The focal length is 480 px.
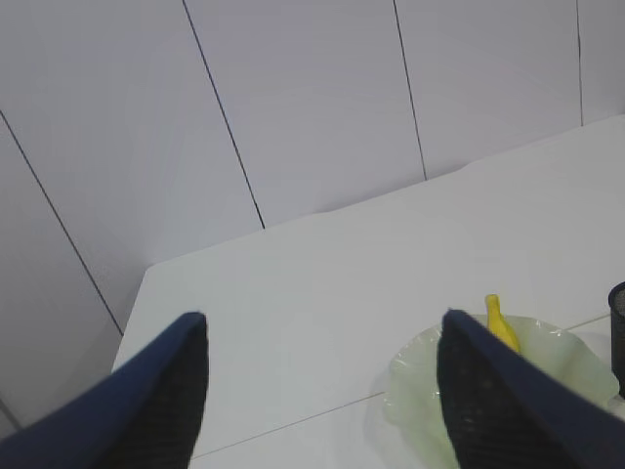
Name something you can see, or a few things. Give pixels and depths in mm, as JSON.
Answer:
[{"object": "plate", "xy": [416, 390], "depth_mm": 519}]

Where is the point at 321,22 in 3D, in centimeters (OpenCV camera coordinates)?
(1.7, -37.4, 92.3)

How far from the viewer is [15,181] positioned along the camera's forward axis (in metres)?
0.96

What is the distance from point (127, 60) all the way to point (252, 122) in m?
0.26

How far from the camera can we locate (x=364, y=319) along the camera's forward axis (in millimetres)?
712

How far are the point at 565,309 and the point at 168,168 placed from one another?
761 millimetres

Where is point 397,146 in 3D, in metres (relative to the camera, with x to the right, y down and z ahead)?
(0.187, -0.160, 1.060)

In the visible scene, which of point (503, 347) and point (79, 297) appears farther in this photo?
point (79, 297)

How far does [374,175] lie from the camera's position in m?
1.08

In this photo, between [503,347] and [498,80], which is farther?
[498,80]

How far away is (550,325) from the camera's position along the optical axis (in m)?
0.52

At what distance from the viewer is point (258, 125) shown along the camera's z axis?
988 millimetres

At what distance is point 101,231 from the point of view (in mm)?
1033

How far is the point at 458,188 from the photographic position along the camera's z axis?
1.01 meters

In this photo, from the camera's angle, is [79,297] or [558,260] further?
[79,297]

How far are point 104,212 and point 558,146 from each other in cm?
99.0

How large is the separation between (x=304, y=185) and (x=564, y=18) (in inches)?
25.20

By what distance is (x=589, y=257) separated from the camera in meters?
0.70
